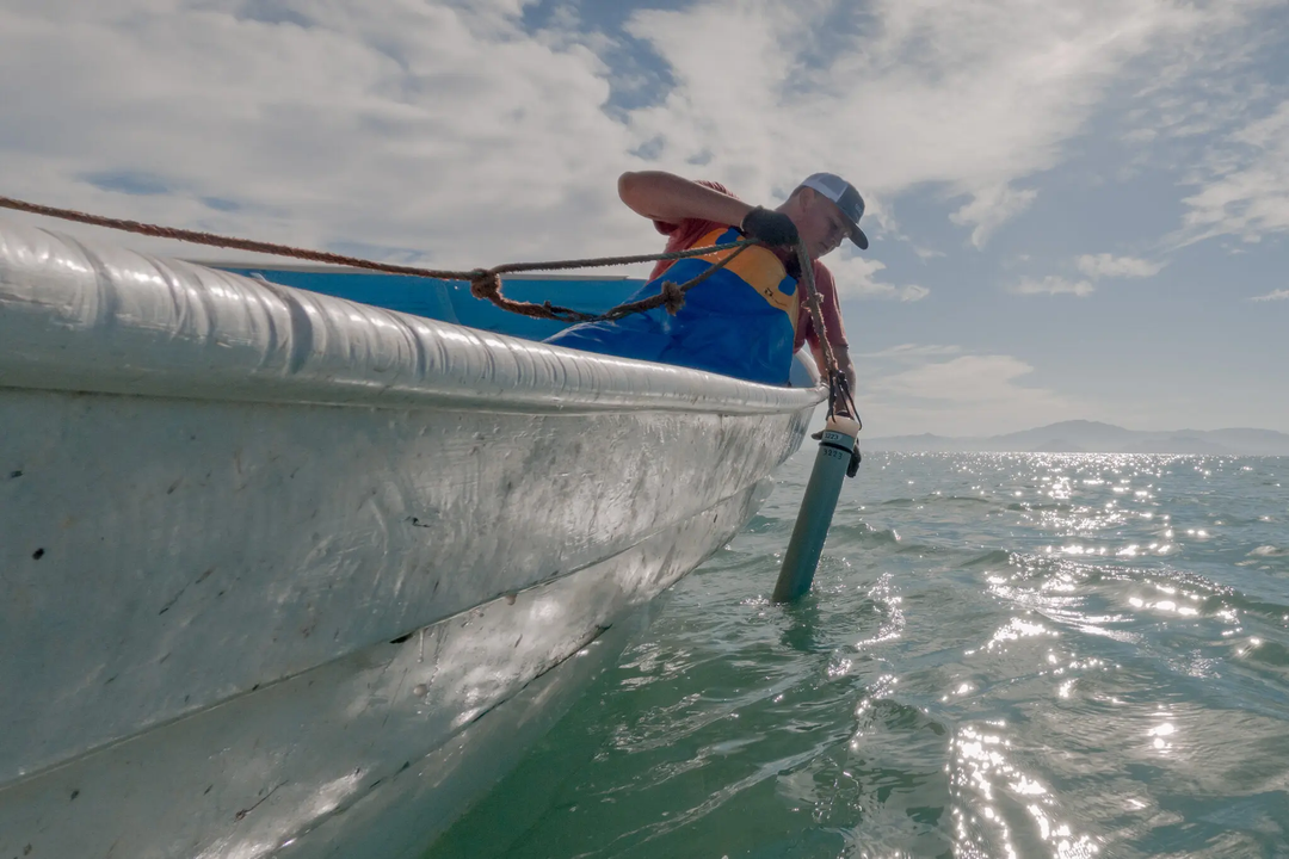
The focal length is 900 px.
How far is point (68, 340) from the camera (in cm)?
89.8
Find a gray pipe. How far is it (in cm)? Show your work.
Position in the image: (816, 508)
Opposite edges: (787, 601), (847, 418)
Span in pixels = √((847 - 787)² + (601 - 418)²) = 193 px
Real span ≈ 63.9 cm
Distance from the camera = focal length · real span / span in pixels = 900 · 63.9 / 193 = 298.0 cm
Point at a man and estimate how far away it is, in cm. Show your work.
Position in the image: (739, 292)
Opposite edges: (548, 341), (863, 230)
Span in pixels = √((863 - 548)² + (341 - 230)²) = 334 px
Real span ≈ 96.6 cm
Distance from the camera = focal length · real span / span in pixels = 900 · 96.6 / 334 = 260.3 cm
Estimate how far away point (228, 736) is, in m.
1.101
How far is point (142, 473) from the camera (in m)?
0.968
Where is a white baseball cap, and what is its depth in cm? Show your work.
Position in the image: (842, 201)
Opposite edges: (820, 173), (868, 247)
Span in pixels = √((868 - 820)² + (247 - 173)²) = 88 px
Real span ≈ 26.9 cm
Distance from the camera = focal length · real span / span in pixels = 900 · 26.9 / 88 = 275.1 cm
